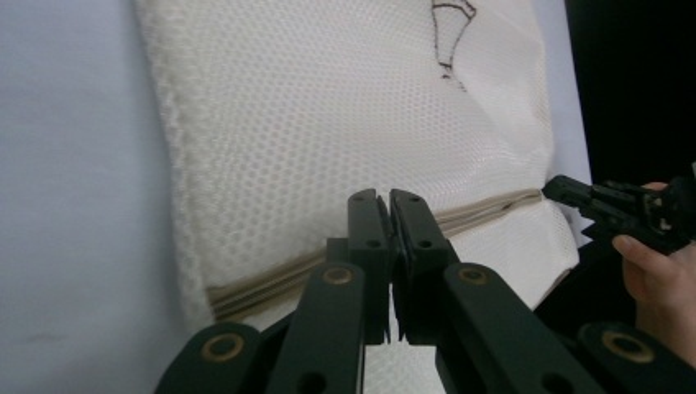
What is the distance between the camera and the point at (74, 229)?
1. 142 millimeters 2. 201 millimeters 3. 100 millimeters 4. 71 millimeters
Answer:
3
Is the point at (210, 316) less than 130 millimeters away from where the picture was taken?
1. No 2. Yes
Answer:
2
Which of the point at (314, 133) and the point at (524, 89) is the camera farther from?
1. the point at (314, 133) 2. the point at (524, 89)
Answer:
2
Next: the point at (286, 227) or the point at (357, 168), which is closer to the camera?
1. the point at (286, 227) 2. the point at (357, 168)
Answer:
1
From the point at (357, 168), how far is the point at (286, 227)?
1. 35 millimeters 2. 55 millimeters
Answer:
2
